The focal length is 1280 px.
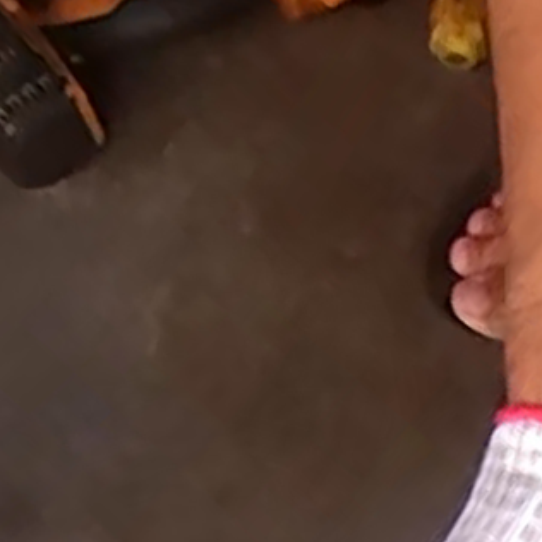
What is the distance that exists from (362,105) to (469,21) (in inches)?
2.71

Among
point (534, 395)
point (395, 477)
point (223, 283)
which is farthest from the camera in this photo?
point (223, 283)

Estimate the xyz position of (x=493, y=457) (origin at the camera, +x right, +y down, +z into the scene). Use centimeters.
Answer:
(5.8, 4.9, 33.3)

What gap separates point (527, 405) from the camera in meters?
0.323

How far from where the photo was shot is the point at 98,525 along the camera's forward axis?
56.2 cm

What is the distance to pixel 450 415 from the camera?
1.861 feet

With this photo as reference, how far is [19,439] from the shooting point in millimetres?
597

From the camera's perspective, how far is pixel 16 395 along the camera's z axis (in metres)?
0.615

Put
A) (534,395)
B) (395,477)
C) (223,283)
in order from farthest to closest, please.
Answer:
(223,283) > (395,477) > (534,395)

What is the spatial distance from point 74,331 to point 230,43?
173 mm

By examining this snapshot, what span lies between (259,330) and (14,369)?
11.9 cm

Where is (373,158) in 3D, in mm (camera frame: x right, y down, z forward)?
(51, -56, 643)

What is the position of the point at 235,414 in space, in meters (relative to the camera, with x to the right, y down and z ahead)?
(-0.016, 0.065, 0.581)

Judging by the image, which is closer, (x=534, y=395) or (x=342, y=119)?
(x=534, y=395)

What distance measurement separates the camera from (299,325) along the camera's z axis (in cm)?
59.6

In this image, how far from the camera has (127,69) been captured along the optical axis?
0.659 m

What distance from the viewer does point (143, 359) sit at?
60.3 cm

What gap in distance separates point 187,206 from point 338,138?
83 millimetres

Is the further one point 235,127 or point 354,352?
point 235,127

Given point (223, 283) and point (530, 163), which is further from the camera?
point (223, 283)

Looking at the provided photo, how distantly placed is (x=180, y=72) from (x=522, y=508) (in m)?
0.409

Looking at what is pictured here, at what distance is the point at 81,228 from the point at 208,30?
0.123 metres

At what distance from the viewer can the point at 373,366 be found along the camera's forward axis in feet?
1.905
